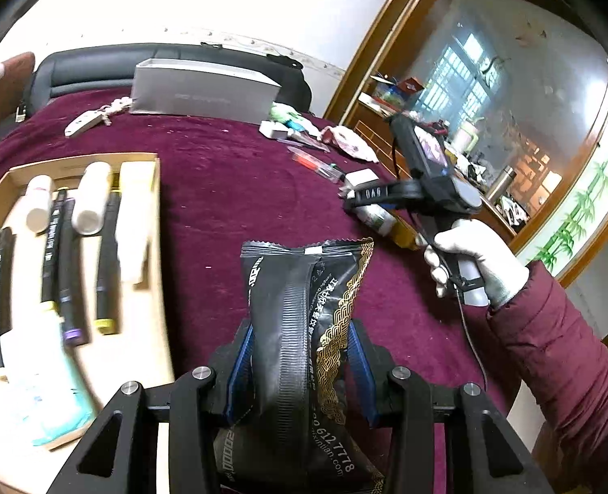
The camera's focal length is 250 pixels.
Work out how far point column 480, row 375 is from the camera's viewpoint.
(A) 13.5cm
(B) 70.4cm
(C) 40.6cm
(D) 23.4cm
D
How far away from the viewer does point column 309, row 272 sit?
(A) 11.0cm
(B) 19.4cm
A
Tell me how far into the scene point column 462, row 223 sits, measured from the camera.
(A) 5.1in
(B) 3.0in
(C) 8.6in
C
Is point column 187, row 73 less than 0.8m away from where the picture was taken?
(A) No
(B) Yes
B
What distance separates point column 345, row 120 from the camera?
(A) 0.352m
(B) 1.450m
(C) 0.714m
B
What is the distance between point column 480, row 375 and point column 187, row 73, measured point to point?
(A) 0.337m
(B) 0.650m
B
